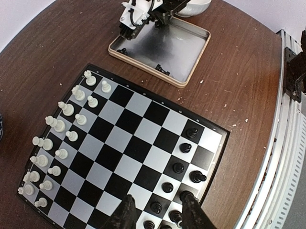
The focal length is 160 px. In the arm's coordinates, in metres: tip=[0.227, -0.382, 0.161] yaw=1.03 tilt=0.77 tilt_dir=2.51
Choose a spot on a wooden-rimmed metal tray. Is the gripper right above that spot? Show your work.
Wooden-rimmed metal tray: at (167, 43)
Going straight down, the gripper lands at: (150, 186)
Gap right in the picture: about 0.029 m
Gap up in the picture: about 0.276 m
Picture right, in the arm's axes = (cos(yaw), sin(yaw)) = (cos(1.03), sin(1.03)) = (0.515, 0.857)
Picture up, in the arm's axes = (-sin(yaw), cos(yaw)) = (-0.857, 0.515)
Move = gap right * picture right + gap up * picture up = 0.029 * (0.515, 0.857) + 0.276 * (-0.857, 0.515) = (-0.222, 0.167) m
Goal = tip + move = (0.227, -0.382) + (-0.222, 0.167) = (0.005, -0.215) m
Length of the move = sqrt((-0.222)^2 + 0.167^2) = 0.278 m
Lined up (within 0.02 m)? 0.278 >= 0.02, so no
